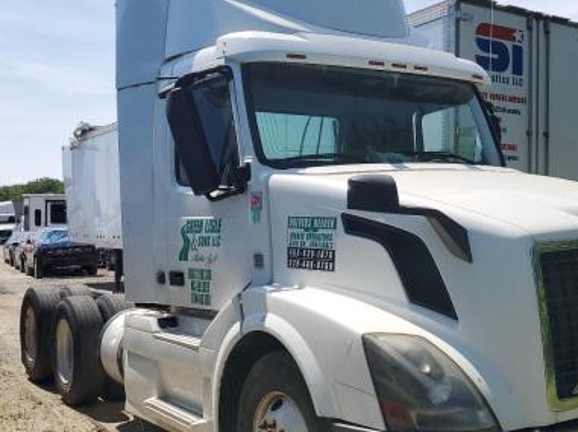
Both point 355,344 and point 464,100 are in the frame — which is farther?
point 464,100

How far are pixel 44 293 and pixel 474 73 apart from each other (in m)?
5.25

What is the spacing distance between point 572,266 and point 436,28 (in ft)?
15.7

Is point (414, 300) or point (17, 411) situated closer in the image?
point (414, 300)

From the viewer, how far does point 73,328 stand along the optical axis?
7.43 m

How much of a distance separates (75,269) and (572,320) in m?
23.8

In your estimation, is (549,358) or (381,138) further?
(381,138)

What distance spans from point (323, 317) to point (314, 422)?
50cm

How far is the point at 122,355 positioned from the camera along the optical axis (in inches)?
253

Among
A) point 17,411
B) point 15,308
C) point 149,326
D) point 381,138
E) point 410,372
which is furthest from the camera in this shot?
point 15,308

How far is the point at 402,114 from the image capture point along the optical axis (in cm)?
494

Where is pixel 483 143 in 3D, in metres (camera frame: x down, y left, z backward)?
(-0.48, -1.29, -5.18)

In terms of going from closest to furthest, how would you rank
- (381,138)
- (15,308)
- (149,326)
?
(381,138) → (149,326) → (15,308)

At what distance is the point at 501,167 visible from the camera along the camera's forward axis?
16.7 ft

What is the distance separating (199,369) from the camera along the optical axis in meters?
4.87

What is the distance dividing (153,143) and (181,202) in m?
0.63

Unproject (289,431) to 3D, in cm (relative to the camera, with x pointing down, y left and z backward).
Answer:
(107, 0, -390)

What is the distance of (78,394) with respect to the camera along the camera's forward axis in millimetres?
7400

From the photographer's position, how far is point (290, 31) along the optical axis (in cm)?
515

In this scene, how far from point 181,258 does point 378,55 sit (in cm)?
191

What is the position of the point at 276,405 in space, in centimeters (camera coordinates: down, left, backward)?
(98, 6, -406)

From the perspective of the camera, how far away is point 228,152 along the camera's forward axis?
4.81m

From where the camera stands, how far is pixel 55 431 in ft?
21.7
